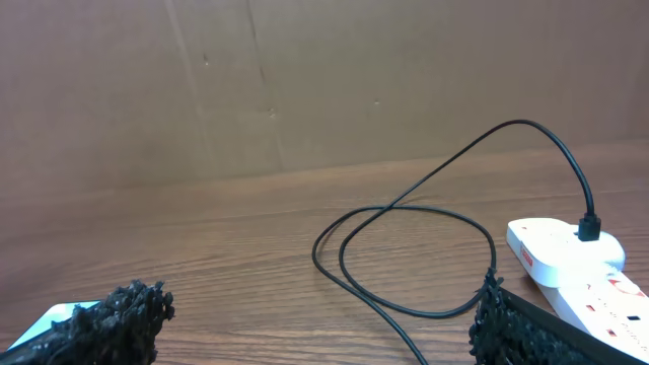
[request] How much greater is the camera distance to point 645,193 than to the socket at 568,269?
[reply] 14.9 cm
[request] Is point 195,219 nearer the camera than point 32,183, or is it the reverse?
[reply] point 195,219
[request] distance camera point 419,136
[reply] 59.9 cm
